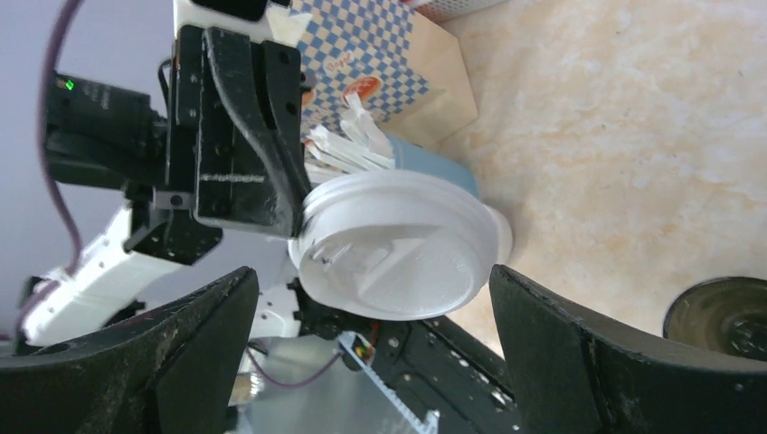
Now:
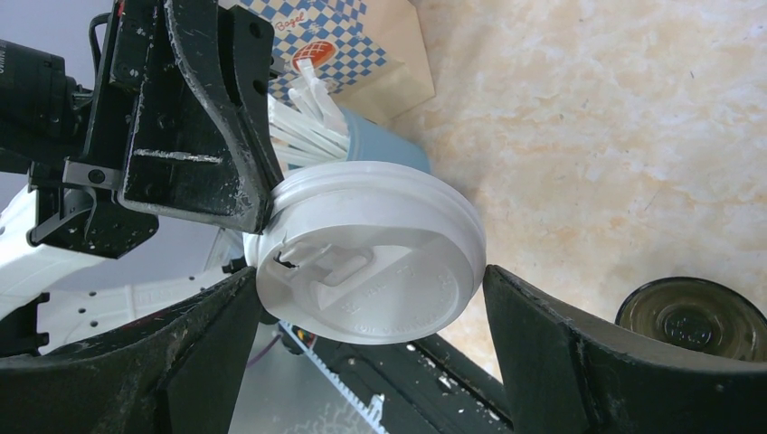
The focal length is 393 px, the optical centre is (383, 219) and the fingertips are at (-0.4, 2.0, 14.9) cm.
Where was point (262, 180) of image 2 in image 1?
[294, 194]
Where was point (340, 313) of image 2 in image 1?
[375, 296]
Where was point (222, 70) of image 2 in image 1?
[259, 99]
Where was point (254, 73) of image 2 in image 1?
[286, 97]
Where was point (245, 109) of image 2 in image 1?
[279, 132]
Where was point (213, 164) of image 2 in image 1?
[257, 183]
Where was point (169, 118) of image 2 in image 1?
[223, 146]
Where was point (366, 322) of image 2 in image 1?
[397, 302]
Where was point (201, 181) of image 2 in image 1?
[251, 197]
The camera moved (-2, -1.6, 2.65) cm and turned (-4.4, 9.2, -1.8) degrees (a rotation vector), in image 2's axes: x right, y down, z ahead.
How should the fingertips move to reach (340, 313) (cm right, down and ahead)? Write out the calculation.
In image 1: (375, 296)
Lens distortion: small
Corrected for the turn = (375, 296) rotated by (4.4, -9.2, 1.8) degrees = (310, 265)
Shift in y = 265 − 313 = -48 px
Pixels from centre = 265 − 219 = 46 px
Depth = (focal length × move down − pixels from centre × move ahead) ÷ shift = (393 × (-1.6) − 46 × 2.65) ÷ (-48) = (-628.8 − 121.9) ÷ (-48) = -750.7 ÷ (-48) = 15.6 cm
Right of the camera = (x − centre x) × depth ÷ focal length = (340 − 383) × 15.6 ÷ 393 = -1.7 cm
Down from the camera = (y − centre y) × depth ÷ focal length = (313 − 219) × 15.6 ÷ 393 = 3.7 cm
From the fingertips = (right, down, depth) − fingertips = (-1.7, 3.7, 15.6) − (-0.4, 2.0, 14.9) = (-1.3, 1.7, 0.7) cm
If I closed now, would that point be between the fingertips? maybe
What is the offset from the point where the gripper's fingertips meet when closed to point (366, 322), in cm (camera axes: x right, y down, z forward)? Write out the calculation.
In image 1: (397, 302)
Lens distortion: small
Corrected for the turn = (397, 302) rotated by (4.4, -9.2, 1.8) degrees = (332, 271)
Shift in y = 271 − 322 = -51 px
Pixels from centre = 271 − 219 = 52 px
Depth = (focal length × move down − pixels from centre × move ahead) ÷ shift = (393 × (-1.6) − 52 × 2.65) ÷ (-51) = (-628.8 − 137.8) ÷ (-51) = -766.6 ÷ (-51) = 15.0 cm
Right of the camera = (x − centre x) × depth ÷ focal length = (366 − 383) × 15.0 ÷ 393 = -0.6 cm
Down from the camera = (y − centre y) × depth ÷ focal length = (322 − 219) × 15.0 ÷ 393 = 3.9 cm
From the fingertips = (right, down, depth) − fingertips = (-0.6, 3.9, 15.0) − (-0.4, 2.0, 14.9) = (-0.2, 1.9, 0.1) cm
If I closed now, would that point be between the fingertips? maybe
